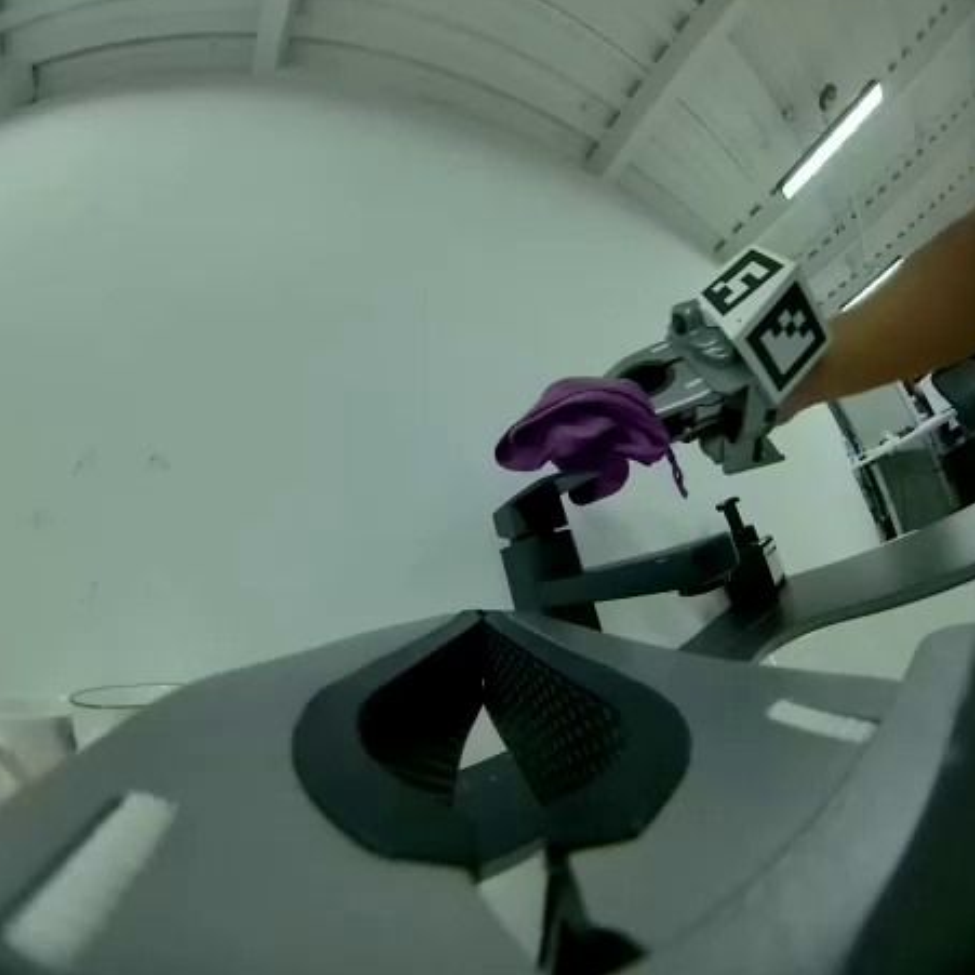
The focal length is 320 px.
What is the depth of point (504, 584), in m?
0.264
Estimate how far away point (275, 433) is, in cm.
24.1
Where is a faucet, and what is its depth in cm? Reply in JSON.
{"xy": [621, 578], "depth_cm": 14.3}
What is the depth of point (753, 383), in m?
0.179
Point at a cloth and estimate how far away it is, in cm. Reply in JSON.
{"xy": [584, 429], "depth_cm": 19.0}
